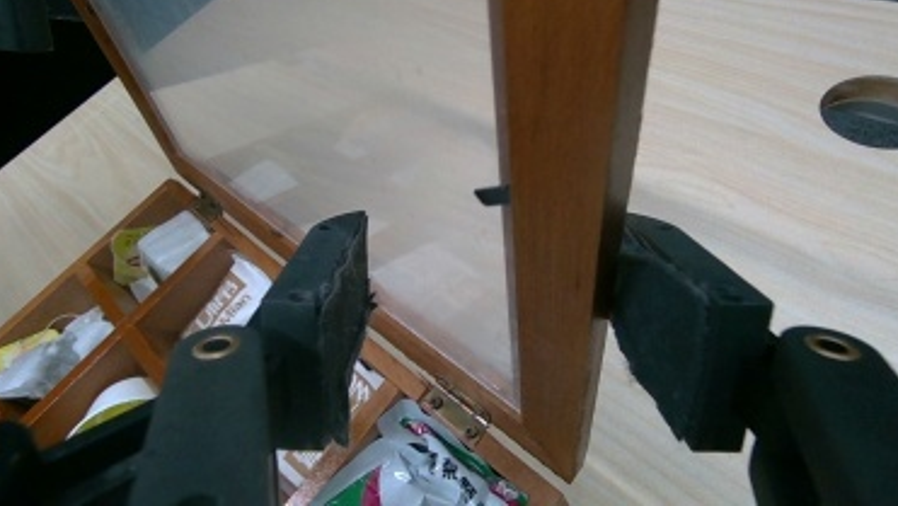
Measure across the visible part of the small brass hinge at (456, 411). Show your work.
Real size ≈ 2.3 cm
Edges: (430, 391), (483, 432)
Size in pixels = √((483 - 430)² + (432 - 391)²) = 67 px
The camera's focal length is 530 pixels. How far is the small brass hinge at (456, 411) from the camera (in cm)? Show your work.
Depth = focal length × real size / size in pixels = 530 × 2.3 / 67 = 18.2 cm
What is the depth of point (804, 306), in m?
0.215
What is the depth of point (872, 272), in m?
0.216
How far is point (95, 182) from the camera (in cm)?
40.2
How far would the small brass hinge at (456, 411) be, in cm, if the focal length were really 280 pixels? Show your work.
Depth = focal length × real size / size in pixels = 280 × 2.3 / 67 = 9.6 cm
